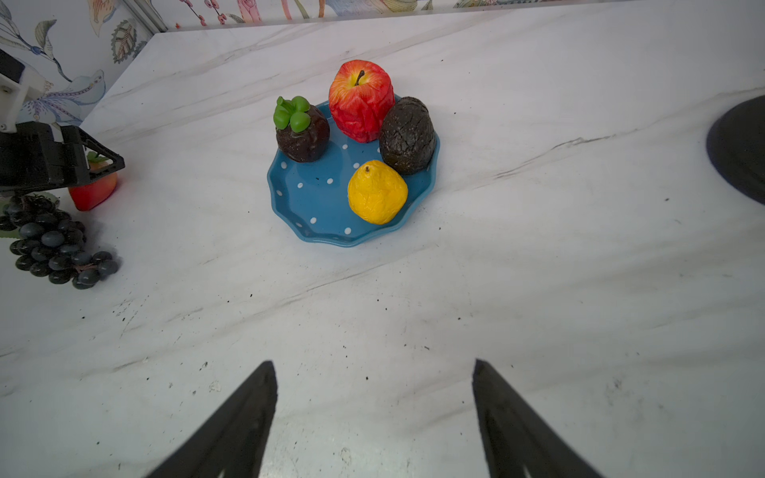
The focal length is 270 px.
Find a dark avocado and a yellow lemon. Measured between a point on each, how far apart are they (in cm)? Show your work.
Dark avocado: pixel (408, 134), depth: about 24.7 cm
Yellow lemon: pixel (376, 192), depth: about 23.7 cm
Offset across the image: about 5.9 cm
Depth offset = 24.7 - 23.7 = 1.0 cm
Distance = sqrt(offset across the image^2 + depth offset^2) = sqrt(5.9^2 + 1.0^2) = 6.0 cm
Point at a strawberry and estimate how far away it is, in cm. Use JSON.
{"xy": [93, 192], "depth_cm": 38.9}
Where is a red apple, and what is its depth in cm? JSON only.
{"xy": [361, 101], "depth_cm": 26.8}
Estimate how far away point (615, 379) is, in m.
0.195
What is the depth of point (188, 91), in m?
0.473
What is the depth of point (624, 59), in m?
0.304
